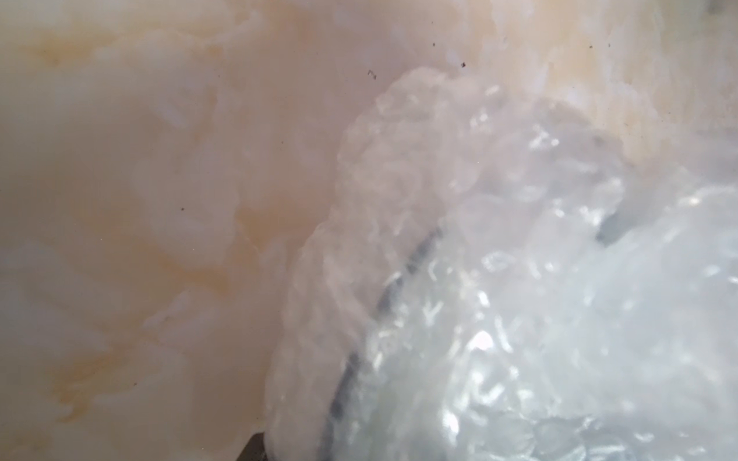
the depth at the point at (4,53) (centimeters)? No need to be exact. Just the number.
8
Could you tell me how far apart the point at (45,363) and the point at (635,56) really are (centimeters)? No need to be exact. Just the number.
28
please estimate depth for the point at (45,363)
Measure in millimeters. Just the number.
82
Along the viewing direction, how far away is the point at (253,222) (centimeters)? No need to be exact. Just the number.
11
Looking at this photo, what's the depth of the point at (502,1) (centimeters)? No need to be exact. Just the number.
16
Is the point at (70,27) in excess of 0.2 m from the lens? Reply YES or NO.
NO
